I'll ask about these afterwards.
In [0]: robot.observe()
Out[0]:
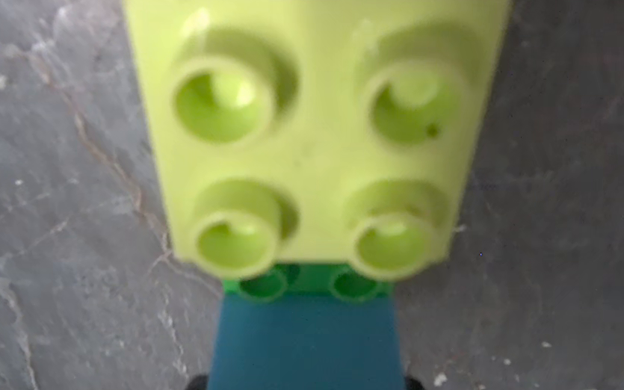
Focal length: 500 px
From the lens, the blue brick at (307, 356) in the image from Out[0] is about 8.8 cm away.
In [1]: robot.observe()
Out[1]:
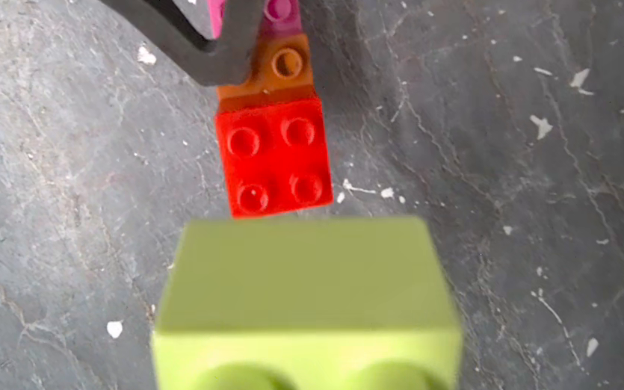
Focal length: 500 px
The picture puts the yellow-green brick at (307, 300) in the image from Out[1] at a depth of 6.5 cm.
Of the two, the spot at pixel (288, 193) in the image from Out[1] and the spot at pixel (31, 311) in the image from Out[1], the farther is the spot at pixel (31, 311) in the image from Out[1].
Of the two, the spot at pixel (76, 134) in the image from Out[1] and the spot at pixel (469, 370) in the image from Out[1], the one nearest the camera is the spot at pixel (76, 134) in the image from Out[1].
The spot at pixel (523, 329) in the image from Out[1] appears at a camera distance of 25.2 cm.
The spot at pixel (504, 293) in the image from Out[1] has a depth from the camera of 24.4 cm.
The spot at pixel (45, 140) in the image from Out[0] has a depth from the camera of 9.8 cm.
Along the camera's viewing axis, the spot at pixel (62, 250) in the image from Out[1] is 21.5 cm out.
